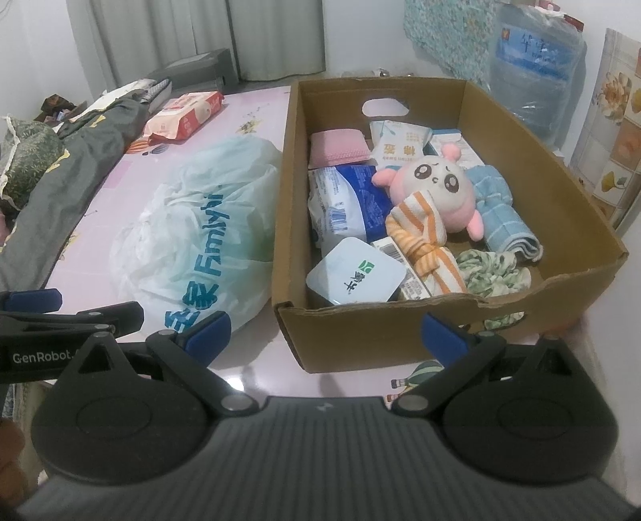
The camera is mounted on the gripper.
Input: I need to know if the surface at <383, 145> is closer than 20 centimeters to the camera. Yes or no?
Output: no
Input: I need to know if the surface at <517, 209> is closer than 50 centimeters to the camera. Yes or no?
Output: yes
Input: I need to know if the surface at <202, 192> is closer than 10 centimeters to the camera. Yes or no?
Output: no
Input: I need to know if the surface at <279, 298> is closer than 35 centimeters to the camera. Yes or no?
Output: yes
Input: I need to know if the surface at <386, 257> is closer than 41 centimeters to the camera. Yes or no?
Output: yes
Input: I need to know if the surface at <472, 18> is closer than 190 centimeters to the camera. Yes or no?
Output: yes
